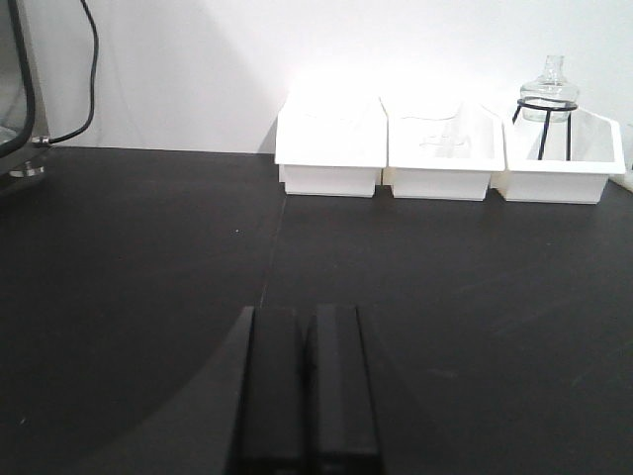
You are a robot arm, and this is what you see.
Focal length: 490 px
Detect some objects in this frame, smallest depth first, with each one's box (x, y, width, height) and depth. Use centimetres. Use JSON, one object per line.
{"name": "black metal ring stand", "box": [512, 96, 66, 65], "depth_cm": 68.6}
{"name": "clear glass bottle", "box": [520, 55, 60, 67], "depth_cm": 69.2}
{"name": "white plastic bin", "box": [492, 109, 133, 95], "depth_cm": 70.1}
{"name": "white plastic bin", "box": [383, 97, 121, 104], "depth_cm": 70.1}
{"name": "white plastic bin", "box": [275, 90, 112, 107], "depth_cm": 73.1}

